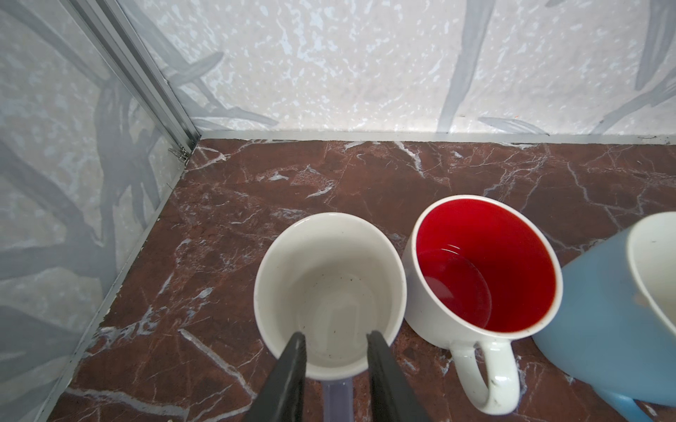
**Question:** A rope from the camera is just long enough to reach the white mug at (484, 257). Would it reach the light blue mug at (609, 337) too?
(A) yes
(B) no
**Answer:** (A)

**Question:** In a mirrored, selfie-style preview of this shot, which way from the light blue mug at (609, 337) is the white mug at (484, 257): left or right?
(A) left
(B) right
**Answer:** (B)

**Question:** If the camera were rotated 180 degrees about its viewing axis, would the light blue mug at (609, 337) appear to the left of the gripper?
(A) no
(B) yes
**Answer:** (B)

**Question:** If this photo were flipped upside down, would the white mug at (484, 257) appear below the light blue mug at (609, 337)?
(A) no
(B) yes
**Answer:** (B)

**Question:** Suppose the light blue mug at (609, 337) were placed in the white mug at (484, 257)'s spot. Would it appear smaller in the camera image than it does now?
(A) no
(B) yes
**Answer:** (B)

